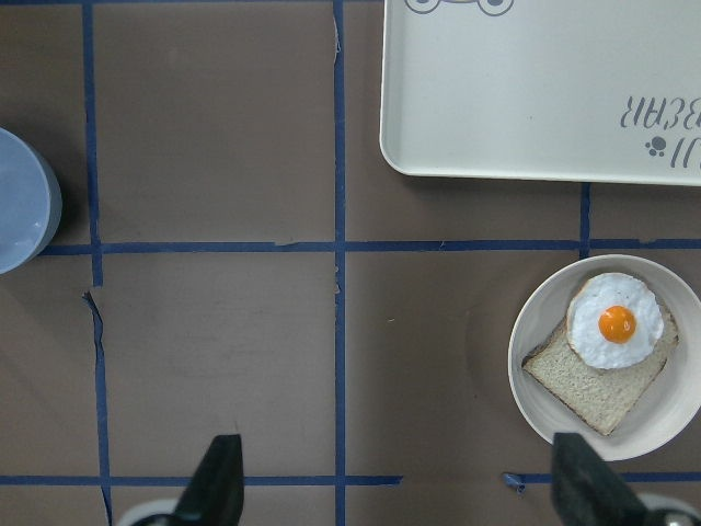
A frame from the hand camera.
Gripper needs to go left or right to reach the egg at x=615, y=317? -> right
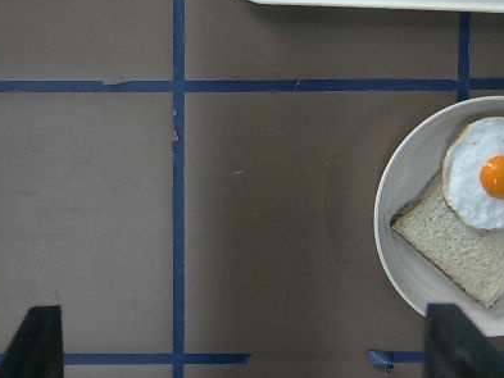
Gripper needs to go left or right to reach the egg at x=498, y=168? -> right
